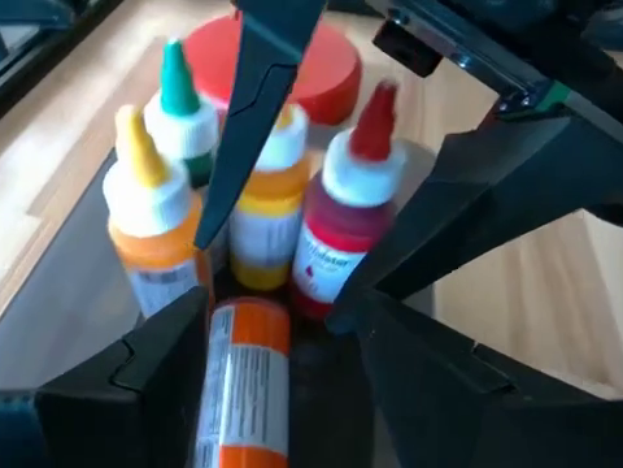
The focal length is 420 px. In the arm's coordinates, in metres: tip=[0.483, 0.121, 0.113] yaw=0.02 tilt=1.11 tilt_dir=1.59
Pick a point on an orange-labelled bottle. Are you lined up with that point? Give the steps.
Orange-labelled bottle: at (244, 378)
Spot straight below the gripper: (281, 405)
Error right in the picture ≈ -0.014 m
Error up in the picture ≈ 0.009 m
Picture right, in the arm's axes = (cos(yaw), sin(yaw)) = (cos(0.02), sin(0.02)) = (1.000, 0.020)
Picture up, in the arm's axes = (-sin(yaw), cos(yaw)) = (-0.020, 1.000)
Move = error right × picture right + error up × picture up = -0.014 × (1.000, 0.020) + 0.009 × (-0.020, 1.000) = (-0.014, 0.009) m
Target = tip + move = (0.483, 0.121) + (-0.014, 0.009) = (0.469, 0.130) m
Length of the move = √((-0.014)² + 0.009²) = 0.017 m
Lined up (within 0.02 m)? 0.017 < 0.02, so yes
